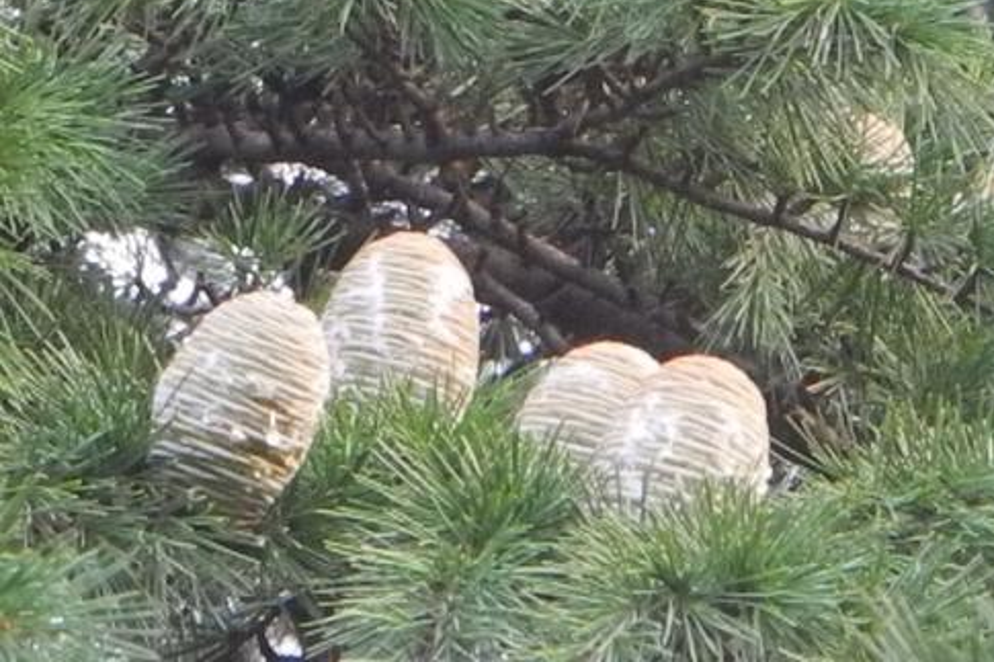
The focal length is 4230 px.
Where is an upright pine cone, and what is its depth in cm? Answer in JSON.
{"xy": [242, 402], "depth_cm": 170.4}
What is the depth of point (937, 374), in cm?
191.7
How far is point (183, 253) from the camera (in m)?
1.982
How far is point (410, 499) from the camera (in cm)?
167.9
